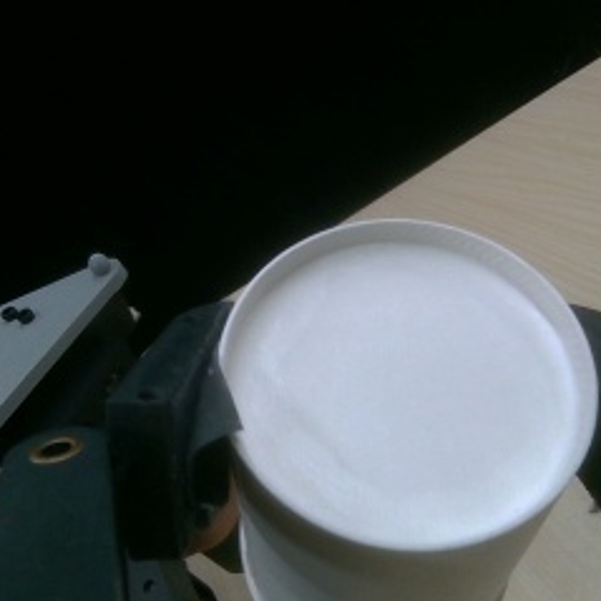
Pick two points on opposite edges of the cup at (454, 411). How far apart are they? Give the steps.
Physical size ≈ 5.1 cm
Edges: (237, 411), (597, 411)
Size in pixels = 597 − 237 = 360 px
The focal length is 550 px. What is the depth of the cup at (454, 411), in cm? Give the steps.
Depth = focal length × physical size / size in pixels = 550 × 5.1 / 360 = 7.8 cm
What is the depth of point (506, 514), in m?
0.070
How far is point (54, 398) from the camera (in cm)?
16.0
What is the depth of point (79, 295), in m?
0.166
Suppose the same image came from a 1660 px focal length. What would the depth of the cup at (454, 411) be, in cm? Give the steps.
Depth = focal length × physical size / size in pixels = 1660 × 5.1 / 360 = 23.5 cm
